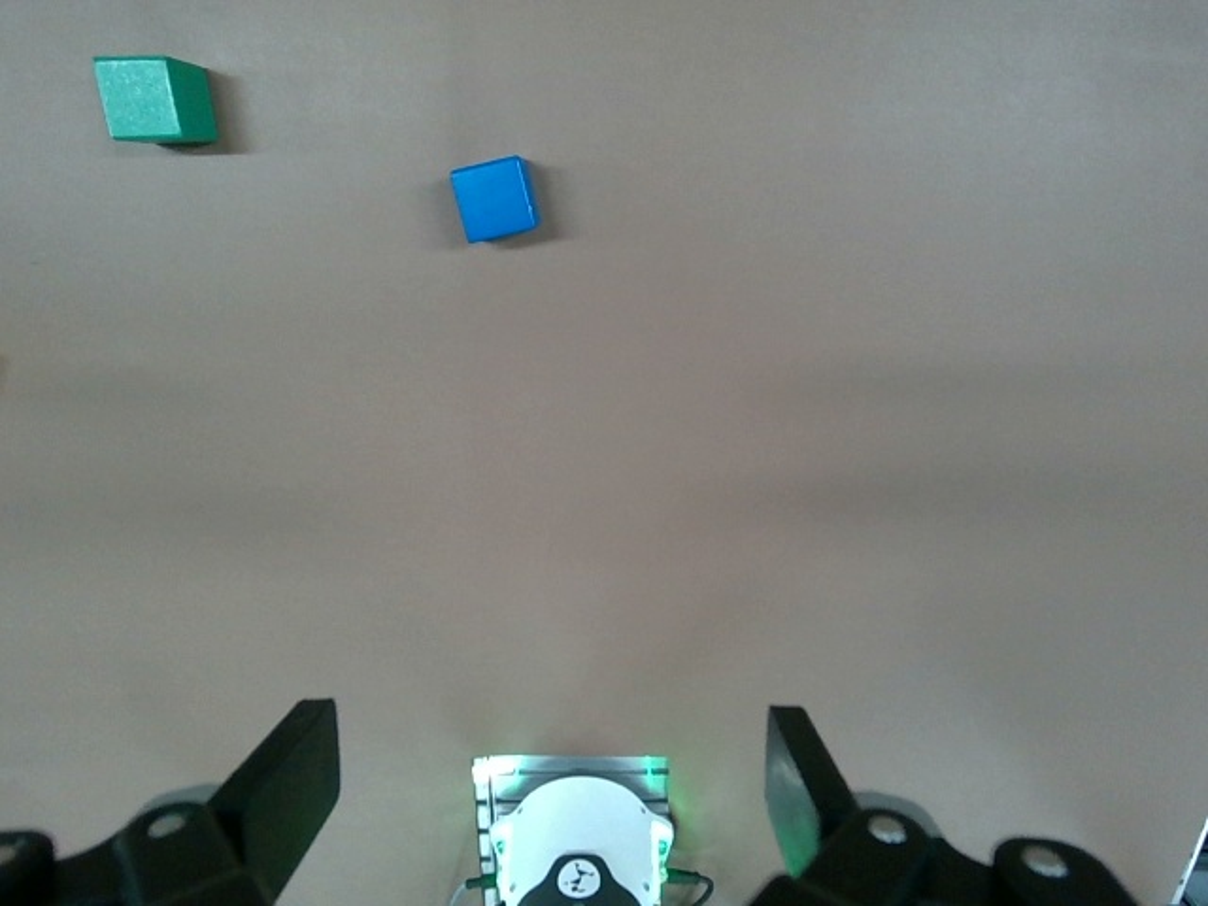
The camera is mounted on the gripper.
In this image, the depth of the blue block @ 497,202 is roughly 50.9 cm.
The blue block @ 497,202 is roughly 5.4 cm across.
